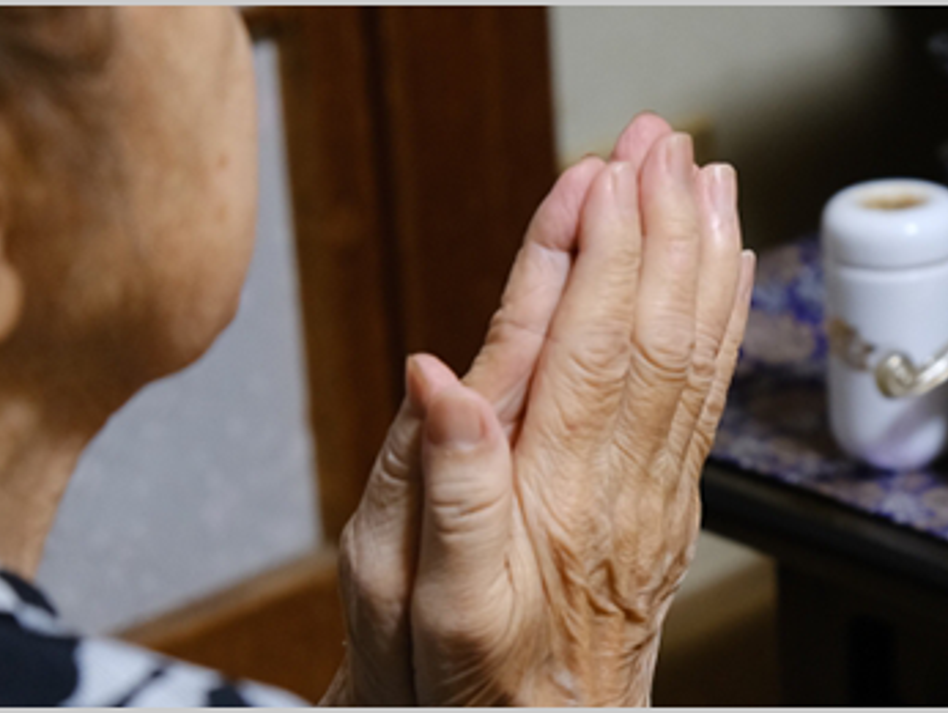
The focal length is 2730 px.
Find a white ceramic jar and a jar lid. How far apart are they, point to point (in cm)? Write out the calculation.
White ceramic jar: at (891, 311), depth ≈ 117.0 cm
Jar lid: at (894, 223), depth ≈ 115.4 cm
Offset across the image ≈ 3.7 cm
Depth offset = 117.0 − 115.4 = 1.6 cm
Straight-line distance = √(offset across the image² + depth offset²) = √(3.7² + 1.6²) = 4.0 cm
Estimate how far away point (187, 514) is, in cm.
154.3
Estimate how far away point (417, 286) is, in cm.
158.0
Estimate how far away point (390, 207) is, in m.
1.559
